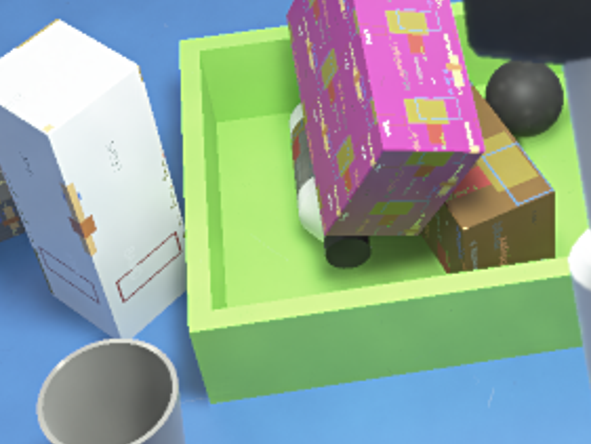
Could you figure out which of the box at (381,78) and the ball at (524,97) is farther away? the ball
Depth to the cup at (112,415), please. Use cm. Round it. approximately 86 cm
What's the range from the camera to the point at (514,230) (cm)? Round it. approximately 90 cm
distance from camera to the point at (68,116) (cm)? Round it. approximately 81 cm
